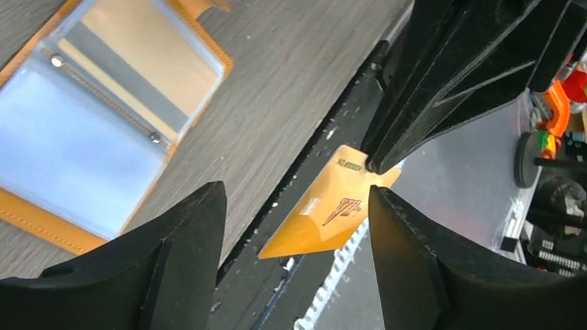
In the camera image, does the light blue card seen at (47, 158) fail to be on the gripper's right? yes
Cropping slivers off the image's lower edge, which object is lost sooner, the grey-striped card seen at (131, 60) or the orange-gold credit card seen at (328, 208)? the orange-gold credit card
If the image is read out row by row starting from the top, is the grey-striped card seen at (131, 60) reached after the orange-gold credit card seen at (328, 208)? no
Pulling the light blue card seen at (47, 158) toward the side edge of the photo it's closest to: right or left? left
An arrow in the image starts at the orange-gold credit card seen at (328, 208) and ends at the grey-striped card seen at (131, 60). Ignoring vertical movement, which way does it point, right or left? left
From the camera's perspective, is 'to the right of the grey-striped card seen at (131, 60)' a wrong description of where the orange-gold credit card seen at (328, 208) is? no
